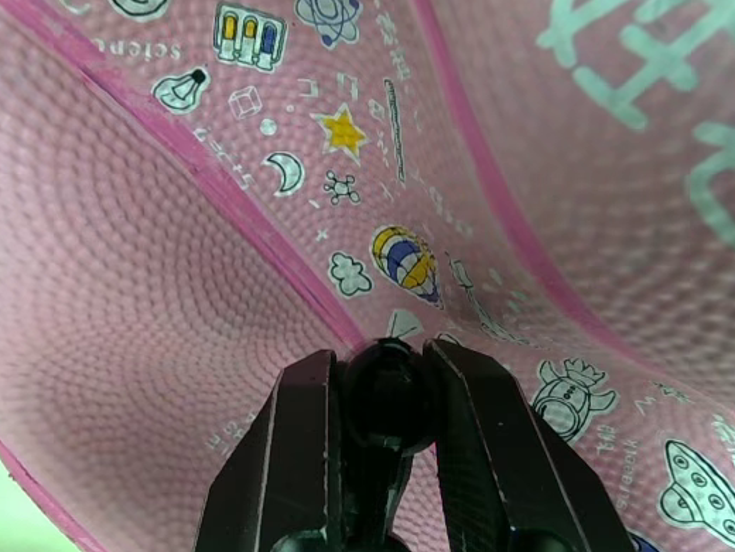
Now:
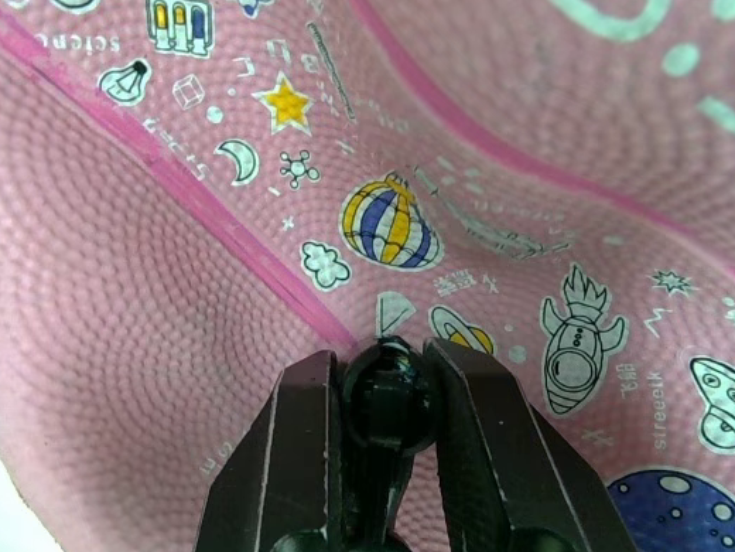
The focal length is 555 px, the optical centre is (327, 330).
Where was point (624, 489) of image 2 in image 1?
out of view
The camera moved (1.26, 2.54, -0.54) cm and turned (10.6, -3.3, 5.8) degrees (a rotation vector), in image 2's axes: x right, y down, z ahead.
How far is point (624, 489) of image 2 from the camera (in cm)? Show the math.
In image 1: out of view, so can't triangulate
Estimated depth ≈ 9.0 cm
